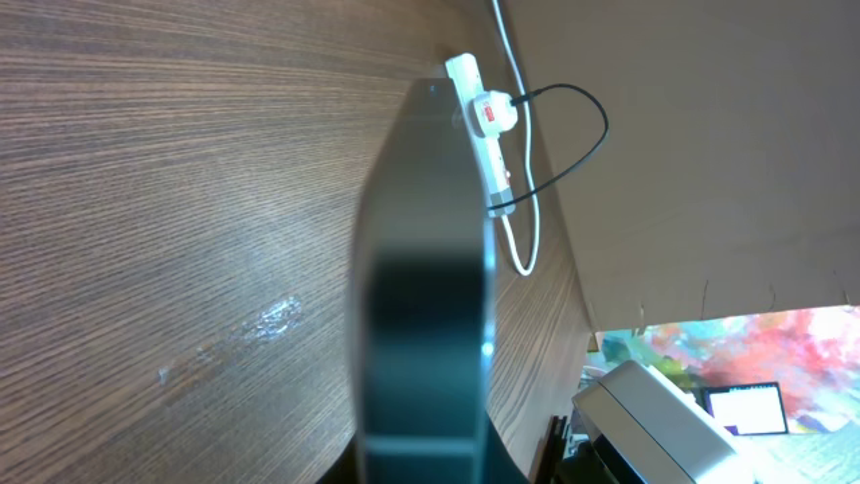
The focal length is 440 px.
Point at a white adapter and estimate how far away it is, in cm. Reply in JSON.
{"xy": [488, 109], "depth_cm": 50.6}
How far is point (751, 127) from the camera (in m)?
0.748
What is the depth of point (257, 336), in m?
0.236
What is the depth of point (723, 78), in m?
0.742
